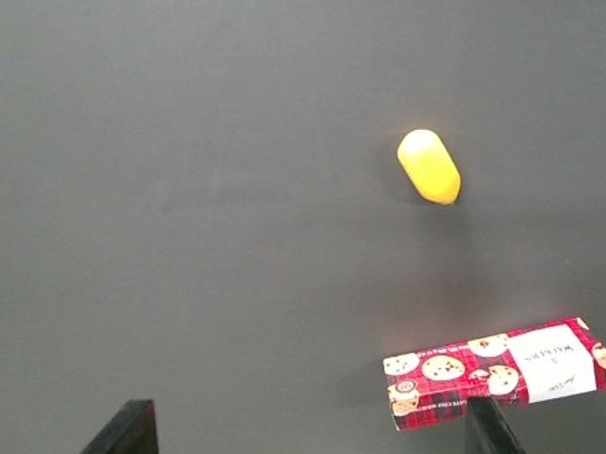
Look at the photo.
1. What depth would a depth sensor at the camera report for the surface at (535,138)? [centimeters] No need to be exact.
56 cm
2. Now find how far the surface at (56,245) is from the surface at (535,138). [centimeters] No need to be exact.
55 cm
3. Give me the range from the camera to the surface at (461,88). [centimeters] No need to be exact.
55 cm
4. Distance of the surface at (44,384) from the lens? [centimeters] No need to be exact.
67 cm
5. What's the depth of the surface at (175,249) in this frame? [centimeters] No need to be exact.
62 cm
